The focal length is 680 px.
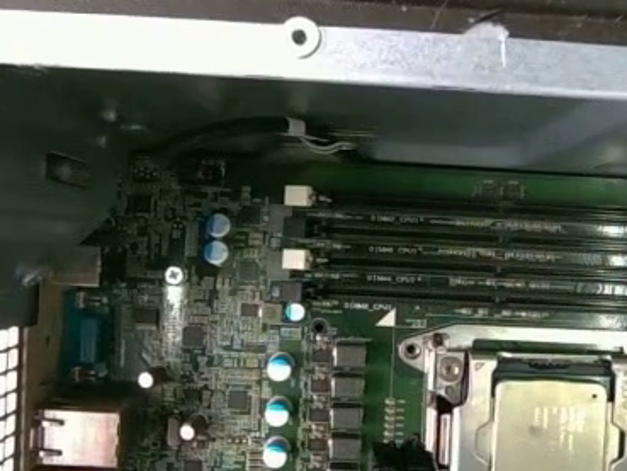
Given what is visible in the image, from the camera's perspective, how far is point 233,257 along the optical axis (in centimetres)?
23.3

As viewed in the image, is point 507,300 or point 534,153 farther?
point 507,300

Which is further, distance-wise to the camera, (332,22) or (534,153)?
(534,153)

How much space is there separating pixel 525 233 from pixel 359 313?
64 mm

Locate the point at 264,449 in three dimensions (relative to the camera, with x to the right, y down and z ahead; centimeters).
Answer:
(-1.6, 7.1, 22.4)

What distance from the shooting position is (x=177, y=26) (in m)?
0.084

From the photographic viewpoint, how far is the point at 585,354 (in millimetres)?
225

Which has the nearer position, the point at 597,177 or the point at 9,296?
the point at 9,296

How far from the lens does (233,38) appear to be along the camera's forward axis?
83 mm

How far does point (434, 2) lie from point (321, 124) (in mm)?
110

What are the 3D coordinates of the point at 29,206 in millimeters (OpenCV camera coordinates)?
(-59, -6, 143)

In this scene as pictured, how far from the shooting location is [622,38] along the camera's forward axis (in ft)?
0.266

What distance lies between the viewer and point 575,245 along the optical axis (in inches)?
8.92

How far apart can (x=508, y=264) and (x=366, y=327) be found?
0.054 m

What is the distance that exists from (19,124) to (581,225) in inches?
7.00

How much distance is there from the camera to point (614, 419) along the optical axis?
0.219 metres

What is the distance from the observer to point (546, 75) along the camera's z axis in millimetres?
82
